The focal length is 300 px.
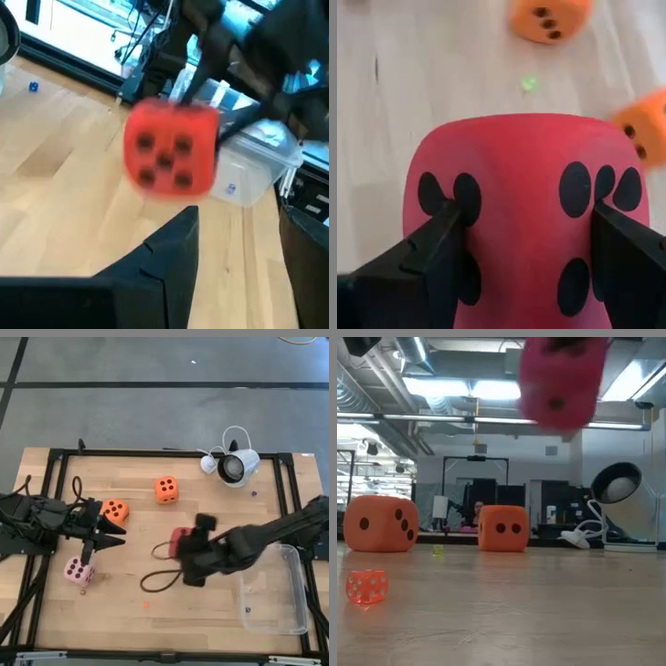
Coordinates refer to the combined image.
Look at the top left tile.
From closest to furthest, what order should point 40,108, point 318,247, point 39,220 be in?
point 318,247, point 39,220, point 40,108

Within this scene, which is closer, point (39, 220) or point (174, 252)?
point (174, 252)

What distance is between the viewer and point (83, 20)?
3308 millimetres

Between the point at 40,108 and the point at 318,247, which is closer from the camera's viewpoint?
the point at 318,247

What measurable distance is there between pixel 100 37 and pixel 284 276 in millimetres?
3225

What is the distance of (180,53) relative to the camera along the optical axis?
0.62 metres

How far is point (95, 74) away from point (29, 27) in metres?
0.21

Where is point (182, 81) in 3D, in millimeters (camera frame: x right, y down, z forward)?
(38, -167, 602)

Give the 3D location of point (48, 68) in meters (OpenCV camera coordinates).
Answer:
(-0.252, -0.213, 0.698)

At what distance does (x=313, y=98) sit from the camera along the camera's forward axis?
0.27 metres

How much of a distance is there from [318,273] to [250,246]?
0.48 m

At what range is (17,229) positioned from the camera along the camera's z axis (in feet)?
1.30

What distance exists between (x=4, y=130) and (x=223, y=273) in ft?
1.37

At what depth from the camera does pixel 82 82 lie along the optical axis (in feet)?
2.31

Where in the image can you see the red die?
(172,149)

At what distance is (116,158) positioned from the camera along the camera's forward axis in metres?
0.56

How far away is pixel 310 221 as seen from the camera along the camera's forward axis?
0.280ft

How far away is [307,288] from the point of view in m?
0.08
